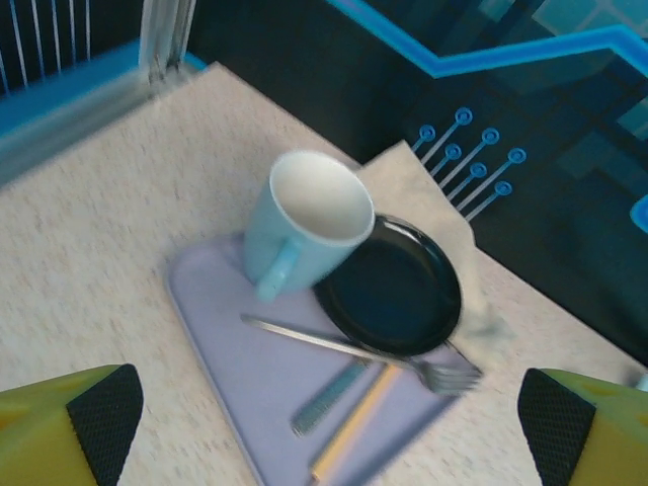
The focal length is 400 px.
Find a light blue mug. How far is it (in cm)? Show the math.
Pixel: (314, 215)
Edge pixels: (245, 272), (351, 171)
Size in pixels = sqrt((351 - 245)**2 + (272 - 171)**2) = 146 px
Actual size ~ 11.6 cm
Distance = focal length * actual size / size in pixels = 400 * 11.6 / 146 = 31.8 cm
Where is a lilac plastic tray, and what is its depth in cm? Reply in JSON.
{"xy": [264, 374], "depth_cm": 29.6}
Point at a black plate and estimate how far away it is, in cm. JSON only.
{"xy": [392, 298], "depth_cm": 37.4}
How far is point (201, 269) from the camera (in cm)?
31.8
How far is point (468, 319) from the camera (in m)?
0.391
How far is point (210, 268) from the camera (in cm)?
32.2
